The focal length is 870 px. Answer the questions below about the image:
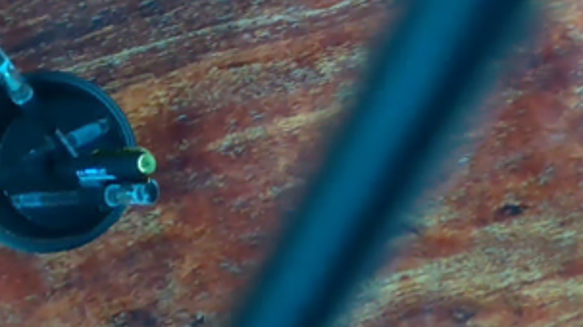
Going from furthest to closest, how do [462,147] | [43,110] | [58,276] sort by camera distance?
[462,147] → [58,276] → [43,110]

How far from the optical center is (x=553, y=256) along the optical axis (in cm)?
55.9

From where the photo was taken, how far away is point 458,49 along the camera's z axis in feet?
1.81

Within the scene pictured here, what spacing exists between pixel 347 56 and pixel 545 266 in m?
0.18

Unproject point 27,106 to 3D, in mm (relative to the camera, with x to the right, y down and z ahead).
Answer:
(-129, -28, 419)

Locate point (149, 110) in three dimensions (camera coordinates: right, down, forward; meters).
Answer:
(-0.087, -0.032, 0.524)

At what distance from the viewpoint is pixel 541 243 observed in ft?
1.83

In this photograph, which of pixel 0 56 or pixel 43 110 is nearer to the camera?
pixel 0 56

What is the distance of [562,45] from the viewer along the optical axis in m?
0.56

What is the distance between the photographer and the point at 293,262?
53.8 centimetres

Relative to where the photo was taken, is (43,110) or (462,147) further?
(462,147)

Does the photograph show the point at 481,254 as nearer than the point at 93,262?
No

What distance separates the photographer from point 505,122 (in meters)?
0.55

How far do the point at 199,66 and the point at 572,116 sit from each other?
23.5 centimetres

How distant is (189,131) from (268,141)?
4.9 cm

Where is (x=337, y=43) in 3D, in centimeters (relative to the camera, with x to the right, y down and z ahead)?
(2.8, -7.4, 54.0)

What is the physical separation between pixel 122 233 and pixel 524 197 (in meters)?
0.25

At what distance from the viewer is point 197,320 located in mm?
527

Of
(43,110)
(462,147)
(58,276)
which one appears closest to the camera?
(43,110)

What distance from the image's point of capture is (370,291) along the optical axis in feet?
1.78

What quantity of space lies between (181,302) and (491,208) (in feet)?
0.66

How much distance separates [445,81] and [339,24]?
2.97 inches

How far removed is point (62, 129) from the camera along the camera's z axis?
44.9cm
